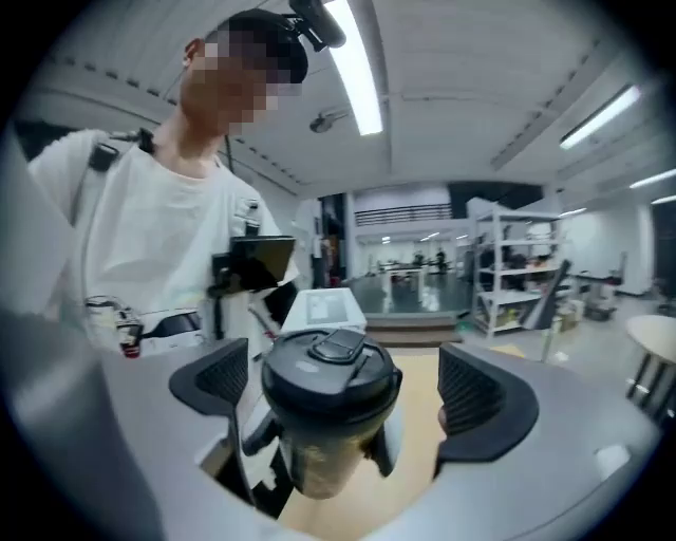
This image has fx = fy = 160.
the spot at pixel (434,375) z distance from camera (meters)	0.56
